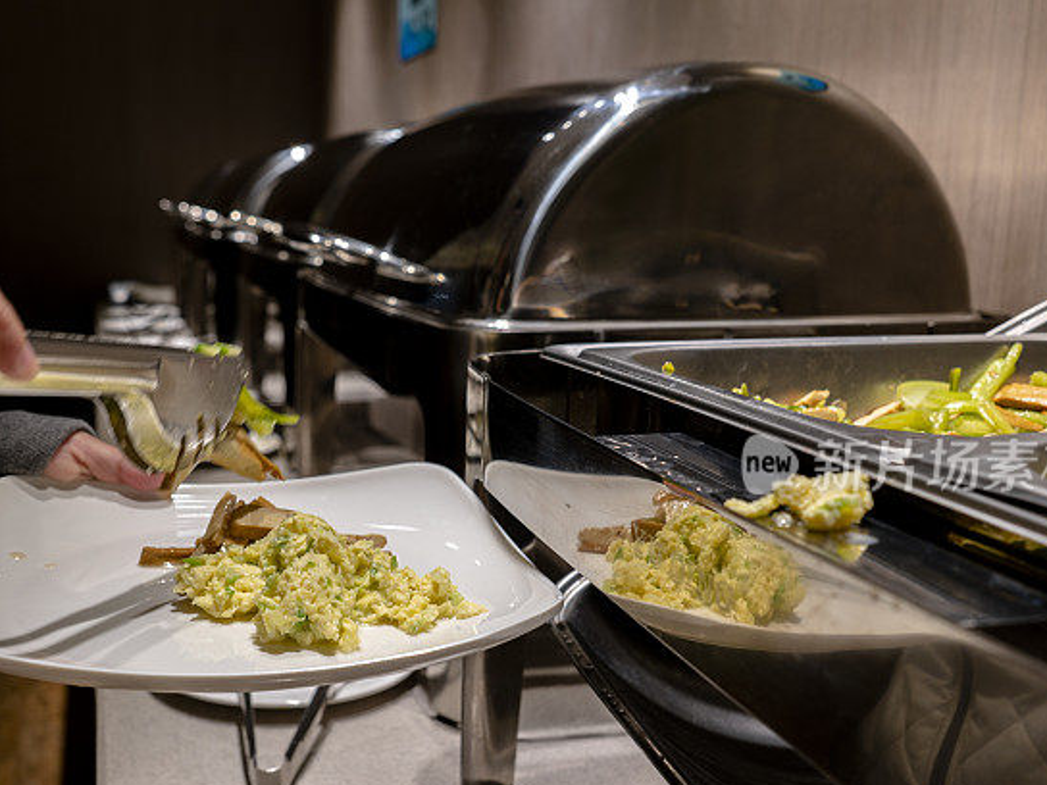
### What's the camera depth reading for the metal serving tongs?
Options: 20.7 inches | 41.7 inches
20.7 inches

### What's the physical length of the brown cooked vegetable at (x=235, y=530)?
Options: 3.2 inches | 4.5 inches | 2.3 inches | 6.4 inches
4.5 inches

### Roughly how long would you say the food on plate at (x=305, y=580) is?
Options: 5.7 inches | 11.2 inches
5.7 inches

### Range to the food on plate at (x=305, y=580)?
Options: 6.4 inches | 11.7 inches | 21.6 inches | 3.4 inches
21.6 inches

